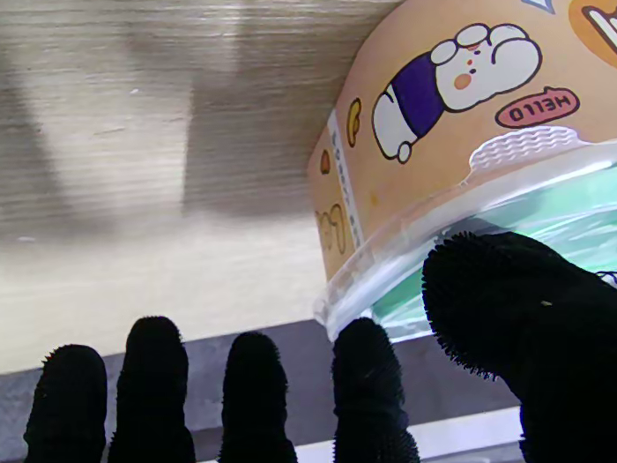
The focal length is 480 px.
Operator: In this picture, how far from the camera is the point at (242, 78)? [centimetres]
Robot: Maybe 12.2 centimetres.
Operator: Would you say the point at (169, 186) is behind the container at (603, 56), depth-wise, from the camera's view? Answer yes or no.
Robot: yes
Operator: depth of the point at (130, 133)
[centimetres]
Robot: 12.9 centimetres.
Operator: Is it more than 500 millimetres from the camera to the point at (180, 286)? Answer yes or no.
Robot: no
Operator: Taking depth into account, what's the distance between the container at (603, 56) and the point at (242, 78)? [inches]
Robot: It comes to 3.0 inches.
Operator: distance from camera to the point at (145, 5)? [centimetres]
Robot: I'd say 9.5 centimetres.
